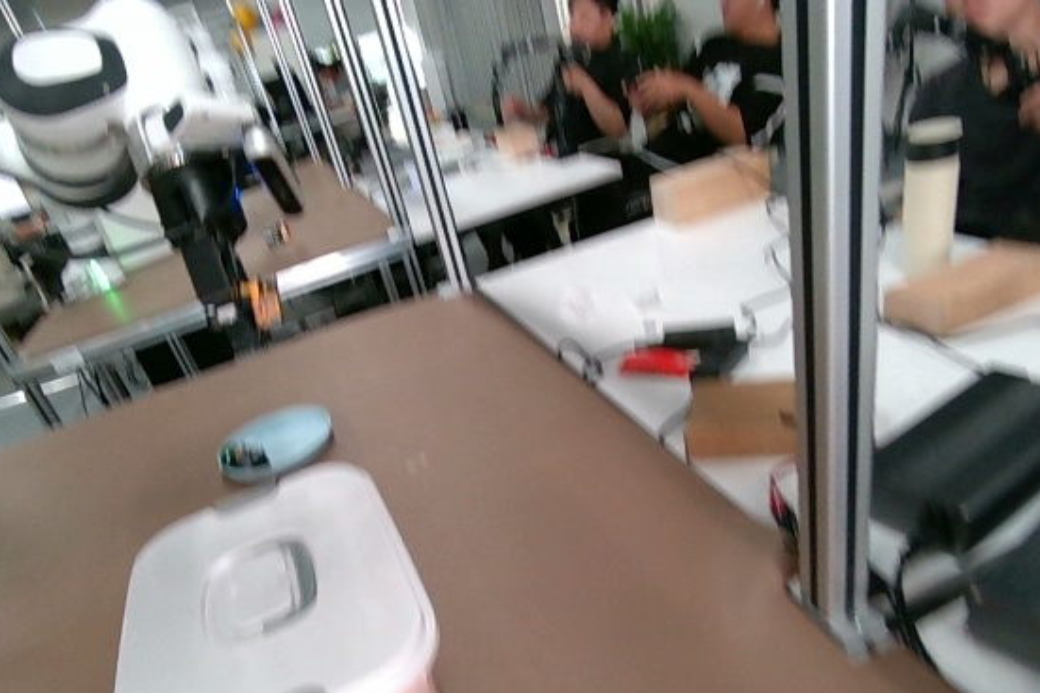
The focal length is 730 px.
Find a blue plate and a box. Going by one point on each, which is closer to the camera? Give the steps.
Blue plate: at (282, 440), depth ~ 115.0 cm
Box: at (278, 635), depth ~ 54.3 cm
Compare the depths: 54.3 < 115.0
Closer: box
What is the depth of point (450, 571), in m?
0.805
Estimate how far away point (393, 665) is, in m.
0.487
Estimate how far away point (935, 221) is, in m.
1.119
